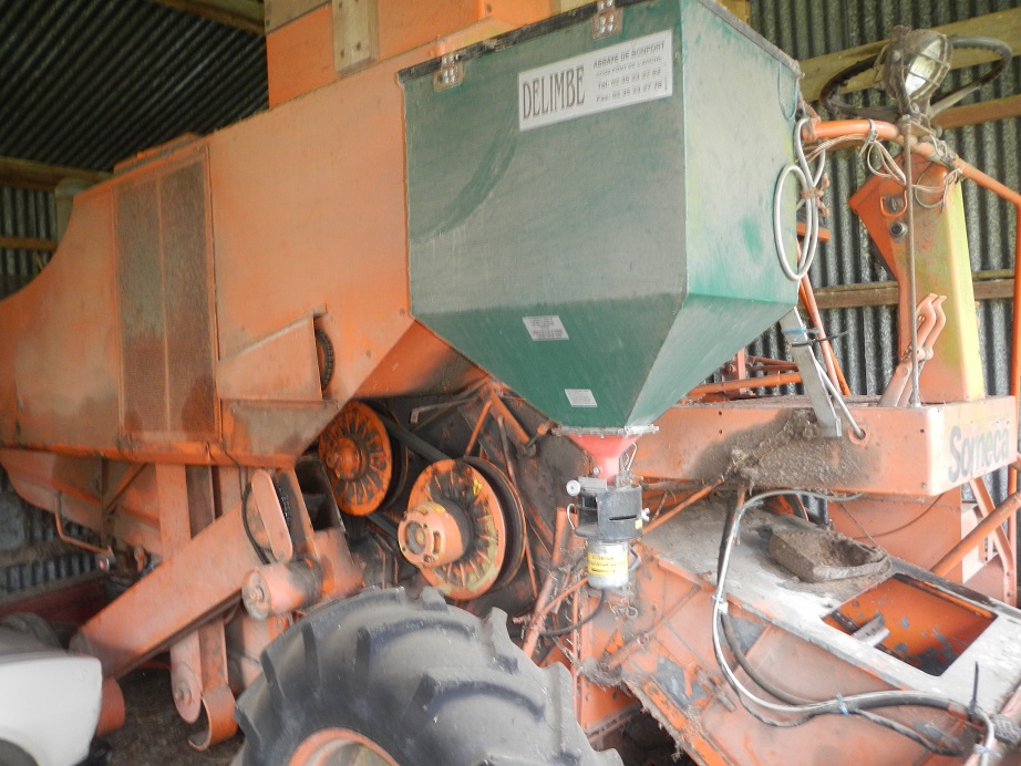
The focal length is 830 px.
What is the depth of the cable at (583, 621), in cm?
186.0
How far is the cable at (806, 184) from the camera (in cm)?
183.0
